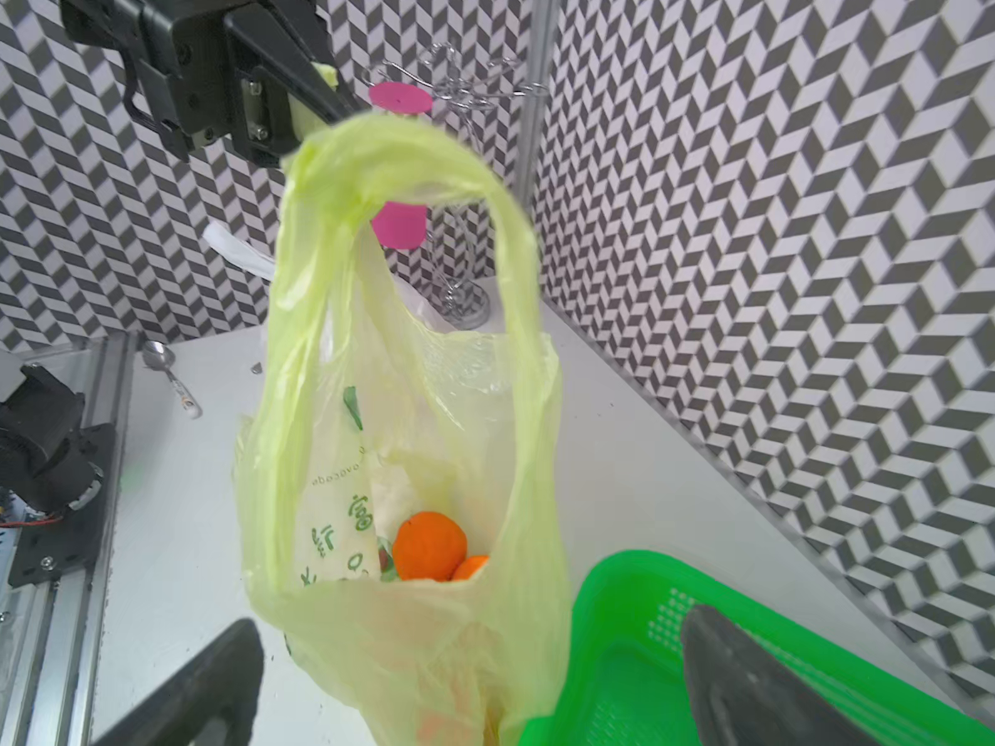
1. In this picture, the green basket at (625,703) is left of the gripper or right?
Right.
2. Compute the distance along the gripper's forward axis from the finger tips to the green basket. Measure in cm.
15.5 cm.
3. To point directly at the green basket, which way does the arm need to shift in the wrist camera view, upward or downward?
Down.
